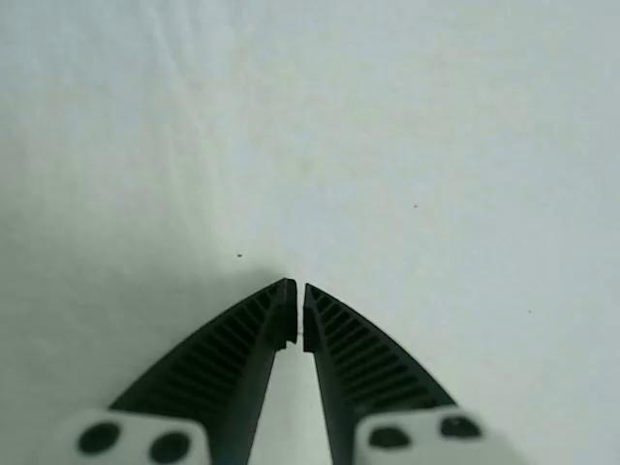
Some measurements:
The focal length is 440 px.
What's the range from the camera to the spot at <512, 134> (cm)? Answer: about 15 cm
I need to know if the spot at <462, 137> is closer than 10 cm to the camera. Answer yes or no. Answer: no
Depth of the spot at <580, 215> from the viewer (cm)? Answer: about 16 cm
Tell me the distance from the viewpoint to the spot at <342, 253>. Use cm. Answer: about 13 cm
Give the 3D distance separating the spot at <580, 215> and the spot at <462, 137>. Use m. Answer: about 0.06 m
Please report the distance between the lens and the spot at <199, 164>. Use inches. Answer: about 5 in
